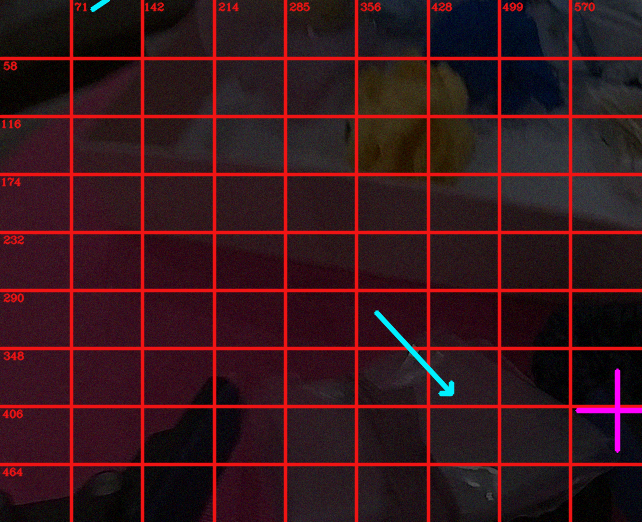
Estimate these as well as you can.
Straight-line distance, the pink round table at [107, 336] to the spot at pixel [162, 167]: 6.4 centimeters.
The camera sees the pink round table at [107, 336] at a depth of 15.4 centimeters.
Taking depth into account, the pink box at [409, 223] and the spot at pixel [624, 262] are 6.3 centimeters apart.
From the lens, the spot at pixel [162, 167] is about 13.4 centimeters away.
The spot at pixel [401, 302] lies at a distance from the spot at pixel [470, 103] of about 10.5 centimeters.
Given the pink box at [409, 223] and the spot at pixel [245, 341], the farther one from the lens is the spot at pixel [245, 341].
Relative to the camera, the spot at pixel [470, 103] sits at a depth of 20.0 centimeters.
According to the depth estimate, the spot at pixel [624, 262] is 11.3 centimeters from the camera.
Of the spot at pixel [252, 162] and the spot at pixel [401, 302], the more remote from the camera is the spot at pixel [401, 302].
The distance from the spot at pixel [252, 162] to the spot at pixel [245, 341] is 5.9 centimeters.
